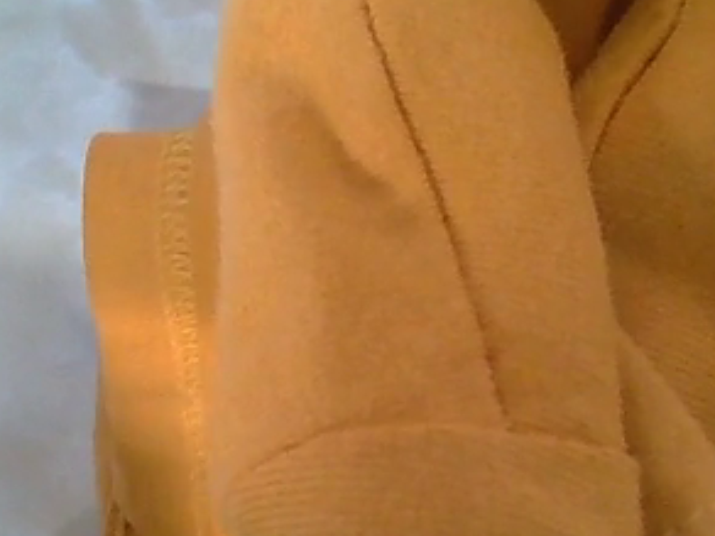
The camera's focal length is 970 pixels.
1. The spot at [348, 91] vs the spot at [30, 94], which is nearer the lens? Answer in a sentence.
Of the spot at [348, 91] and the spot at [30, 94], the camera is closer to the spot at [348, 91].
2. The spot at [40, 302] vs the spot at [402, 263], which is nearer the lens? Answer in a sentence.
Of the spot at [40, 302] and the spot at [402, 263], the camera is closer to the spot at [402, 263].
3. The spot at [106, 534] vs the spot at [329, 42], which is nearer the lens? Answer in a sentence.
Of the spot at [106, 534] and the spot at [329, 42], the camera is closer to the spot at [329, 42].
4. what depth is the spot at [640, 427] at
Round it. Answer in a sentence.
Along the camera's viewing axis, the spot at [640, 427] is 3 in out.
